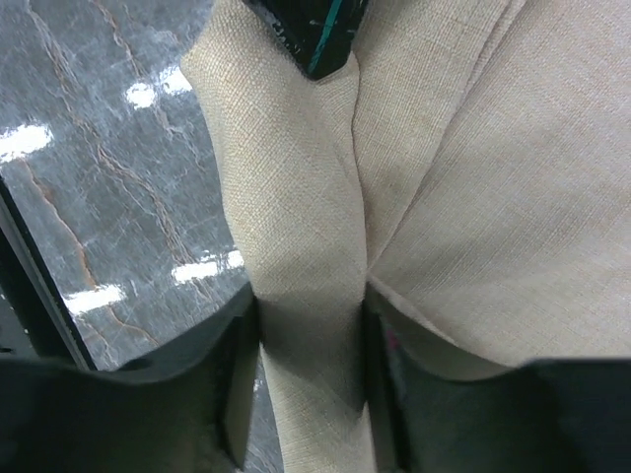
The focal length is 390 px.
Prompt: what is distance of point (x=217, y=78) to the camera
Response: 11 cm from the camera.

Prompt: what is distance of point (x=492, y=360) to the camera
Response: 16 cm from the camera.

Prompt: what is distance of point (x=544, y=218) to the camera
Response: 14 cm from the camera.

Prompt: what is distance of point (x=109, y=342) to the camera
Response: 17 cm from the camera.

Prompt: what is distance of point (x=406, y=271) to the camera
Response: 15 cm from the camera.

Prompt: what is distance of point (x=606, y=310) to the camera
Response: 15 cm from the camera.

